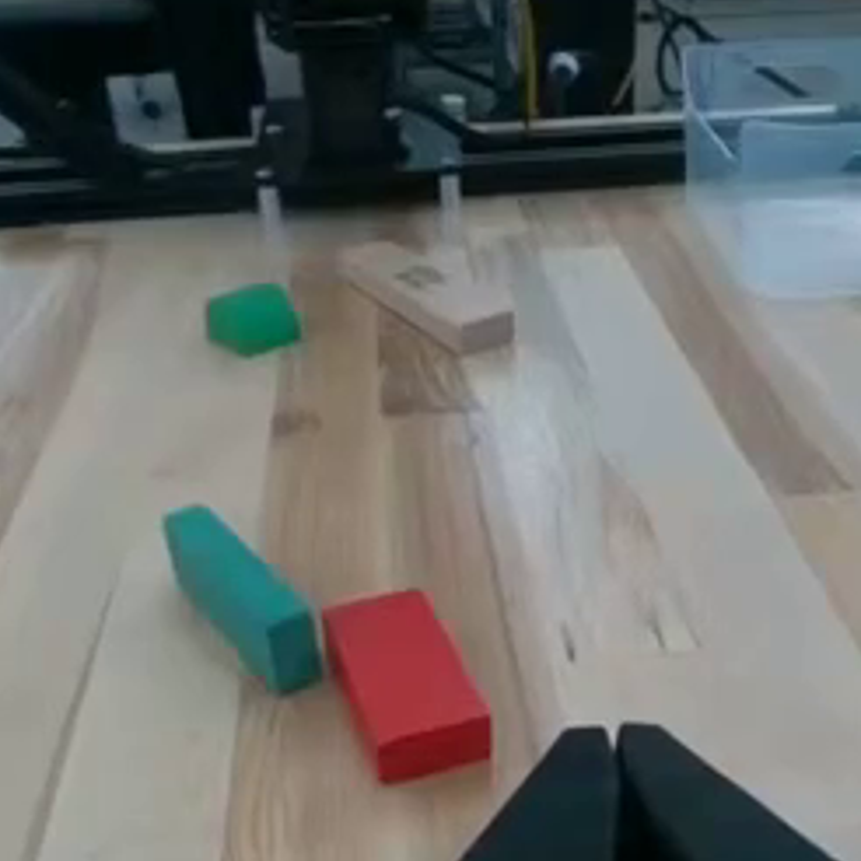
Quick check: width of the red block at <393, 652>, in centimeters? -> The red block at <393, 652>: about 3.2 cm.
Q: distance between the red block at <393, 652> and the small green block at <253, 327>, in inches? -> Just about 10.1 in.
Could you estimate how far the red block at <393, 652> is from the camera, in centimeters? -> Around 30.6 cm.
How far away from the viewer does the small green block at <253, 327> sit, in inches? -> About 20.0 in.
